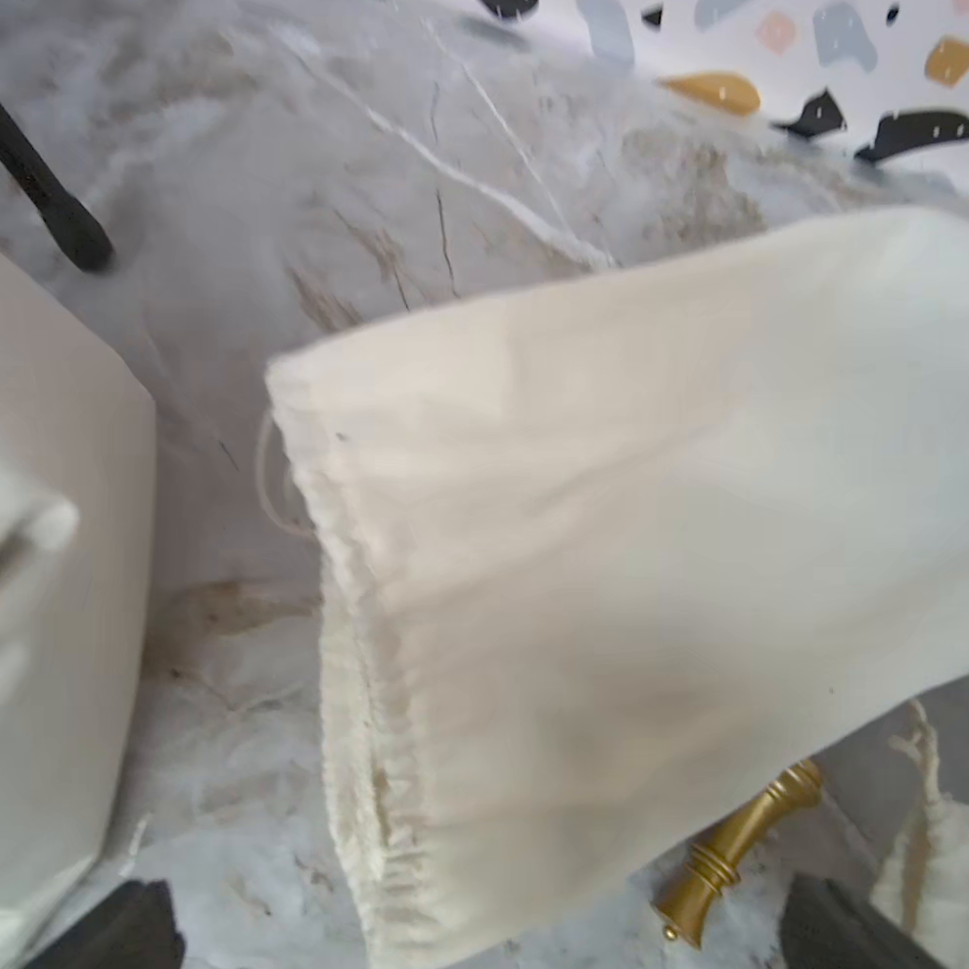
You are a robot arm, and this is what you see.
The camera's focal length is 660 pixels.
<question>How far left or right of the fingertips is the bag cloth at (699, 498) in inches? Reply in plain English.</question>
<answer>That's 2.3 inches right.</answer>
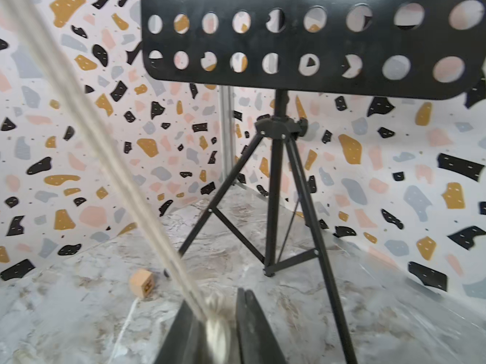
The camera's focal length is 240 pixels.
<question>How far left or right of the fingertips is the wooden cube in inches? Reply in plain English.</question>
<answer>That's 5.4 inches left.</answer>
